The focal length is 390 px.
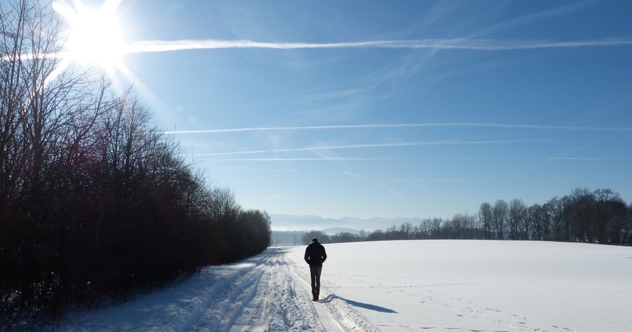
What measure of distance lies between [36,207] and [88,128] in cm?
249

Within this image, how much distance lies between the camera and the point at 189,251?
19531 mm

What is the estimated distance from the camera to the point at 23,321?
801 centimetres

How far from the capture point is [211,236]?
26.1 meters

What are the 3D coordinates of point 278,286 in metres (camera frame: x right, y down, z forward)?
(-1.57, 5.12, 16.62)

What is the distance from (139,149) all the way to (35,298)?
9513 millimetres

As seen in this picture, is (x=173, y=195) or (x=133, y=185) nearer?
(x=133, y=185)

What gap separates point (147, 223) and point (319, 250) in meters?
6.42

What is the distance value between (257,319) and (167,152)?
13.5 metres

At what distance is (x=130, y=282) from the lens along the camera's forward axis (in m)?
13.9

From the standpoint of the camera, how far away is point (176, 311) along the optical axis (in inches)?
402

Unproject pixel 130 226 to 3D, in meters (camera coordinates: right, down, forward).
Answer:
(-6.00, 1.96, 12.73)

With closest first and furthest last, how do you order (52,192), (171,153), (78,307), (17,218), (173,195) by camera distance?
(17,218), (52,192), (78,307), (173,195), (171,153)

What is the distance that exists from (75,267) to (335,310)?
21.7ft

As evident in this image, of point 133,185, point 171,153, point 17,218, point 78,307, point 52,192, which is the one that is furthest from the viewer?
point 171,153

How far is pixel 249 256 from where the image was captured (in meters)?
61.9

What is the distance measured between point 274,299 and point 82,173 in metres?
6.84

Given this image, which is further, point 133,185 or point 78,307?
point 133,185

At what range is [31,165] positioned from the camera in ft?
25.7

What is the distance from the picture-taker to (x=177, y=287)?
16172 mm

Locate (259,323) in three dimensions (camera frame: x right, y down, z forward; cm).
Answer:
(-135, 374, 933)

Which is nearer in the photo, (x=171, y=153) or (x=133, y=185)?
(x=133, y=185)

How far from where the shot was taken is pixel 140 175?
15.3m
